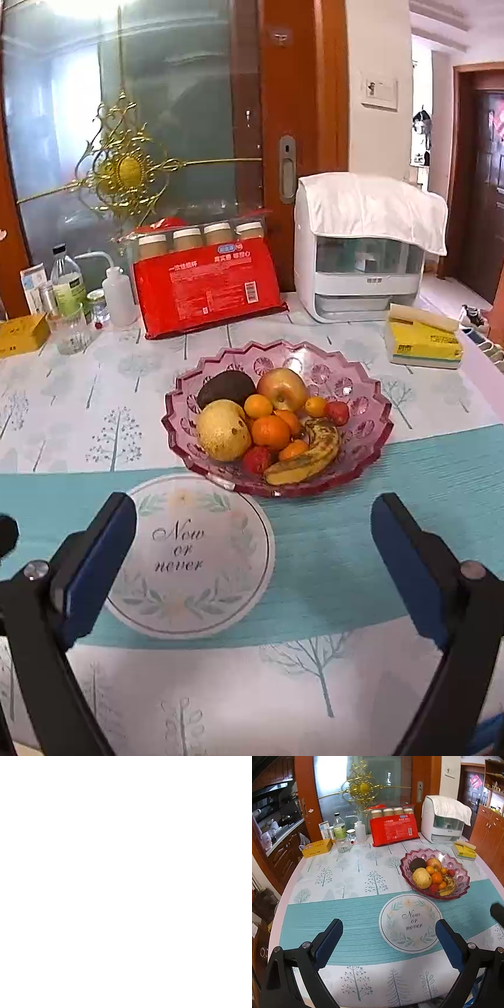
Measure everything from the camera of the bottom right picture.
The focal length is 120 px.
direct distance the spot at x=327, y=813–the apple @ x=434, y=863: 28.2 in.
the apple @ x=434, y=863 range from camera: 16.5 in.
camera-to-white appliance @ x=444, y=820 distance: 20.9 in.
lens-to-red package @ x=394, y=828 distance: 23.4 in.
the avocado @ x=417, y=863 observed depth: 16.2 in.
